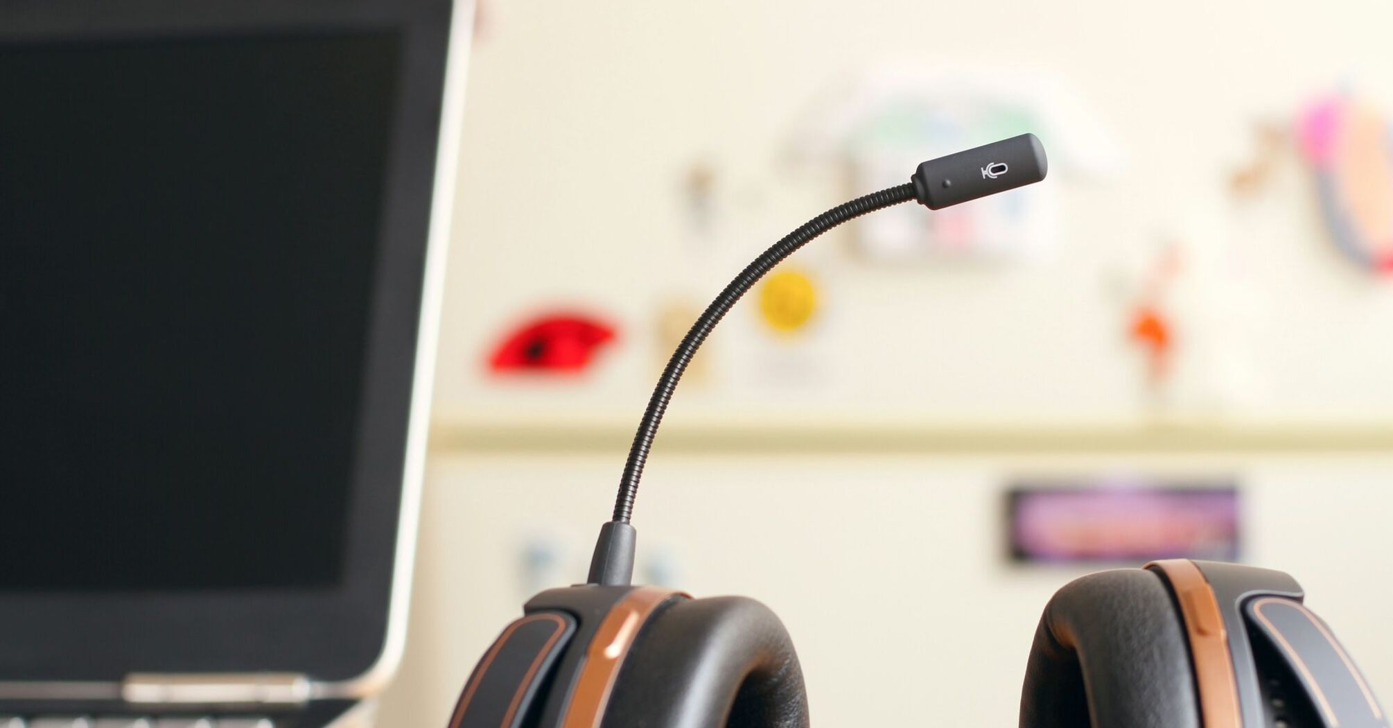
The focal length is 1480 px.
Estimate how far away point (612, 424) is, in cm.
90.0
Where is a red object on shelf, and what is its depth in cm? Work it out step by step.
Location: (552, 344)
Edge pixels: (489, 358), (613, 331)
Apparent span = √((613 − 489)² + (358 − 331)²) = 127 px
True span ≈ 7.8 cm
Distance from the camera = focal length × true span / apparent span = 1480 × 7.8 / 127 = 90.9 cm
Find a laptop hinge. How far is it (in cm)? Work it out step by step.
Location: (216, 689)
Edge pixels: (121, 689), (308, 689)
Apparent span = 308 − 121 = 187 px
True span ≈ 4.7 cm
Distance from the camera = focal length × true span / apparent span = 1480 × 4.7 / 187 = 37.2 cm
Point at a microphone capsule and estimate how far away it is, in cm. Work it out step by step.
Location: (980, 172)
Edge pixels: (914, 190), (1044, 154)
Apparent span = √((1044 − 914)² + (190 − 154)²) = 135 px
True span ≈ 2.8 cm
Distance from the camera = focal length × true span / apparent span = 1480 × 2.8 / 135 = 30.7 cm
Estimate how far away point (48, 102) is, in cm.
41.6
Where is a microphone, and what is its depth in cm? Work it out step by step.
Location: (921, 188)
Edge pixels: (587, 577), (1030, 134)
Apparent span = √((1030 − 587)² + (577 − 134)²) = 626 px
True span ≈ 12.9 cm
Distance from the camera = focal length × true span / apparent span = 1480 × 12.9 / 626 = 30.5 cm
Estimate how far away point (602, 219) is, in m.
0.905
